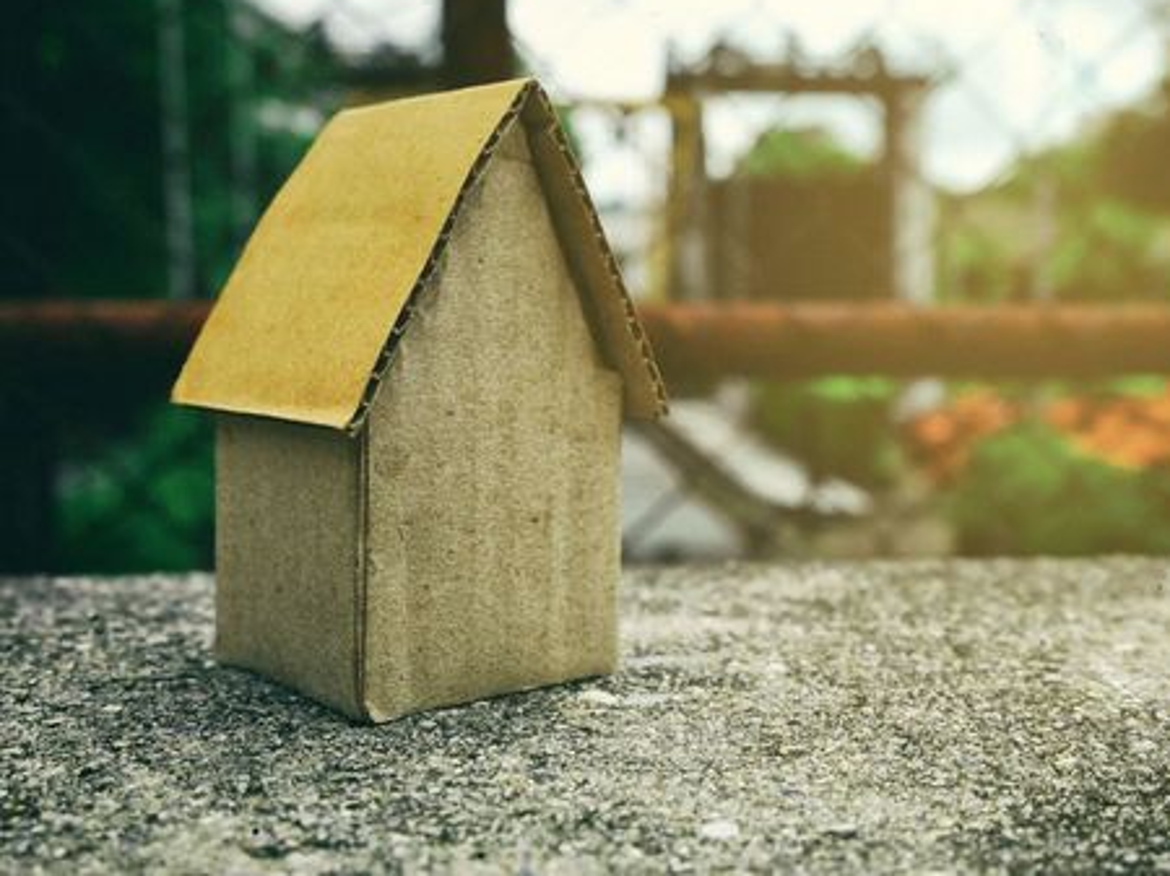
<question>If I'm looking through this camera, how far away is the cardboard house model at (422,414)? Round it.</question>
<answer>About 0.35 m.</answer>
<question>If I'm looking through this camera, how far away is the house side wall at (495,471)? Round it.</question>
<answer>About 0.37 m.</answer>
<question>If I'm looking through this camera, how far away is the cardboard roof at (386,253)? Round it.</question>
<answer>About 0.36 m.</answer>
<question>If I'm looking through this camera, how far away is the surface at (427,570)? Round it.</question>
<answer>About 0.36 m.</answer>
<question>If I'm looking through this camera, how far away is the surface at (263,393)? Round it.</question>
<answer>About 0.36 m.</answer>
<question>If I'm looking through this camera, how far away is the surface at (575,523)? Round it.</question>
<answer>About 0.38 m.</answer>
